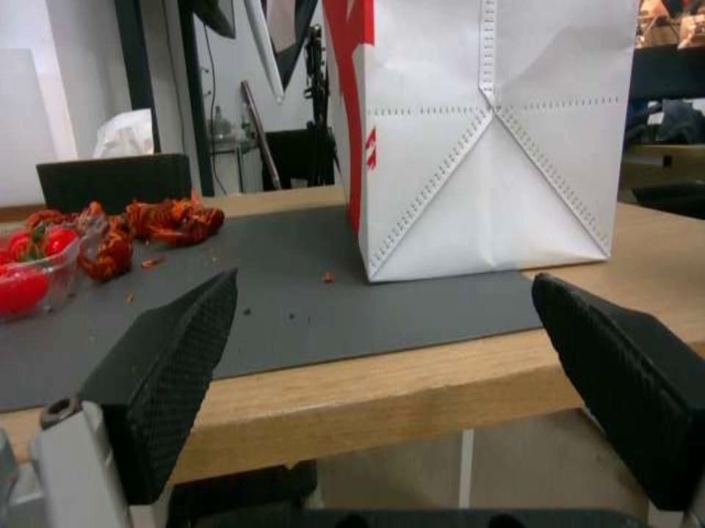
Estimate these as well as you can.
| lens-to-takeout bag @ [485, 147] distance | 264 mm |
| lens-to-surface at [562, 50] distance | 251 mm |
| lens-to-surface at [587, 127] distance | 262 mm |
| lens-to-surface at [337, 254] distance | 359 mm |
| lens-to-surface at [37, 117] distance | 673 mm |
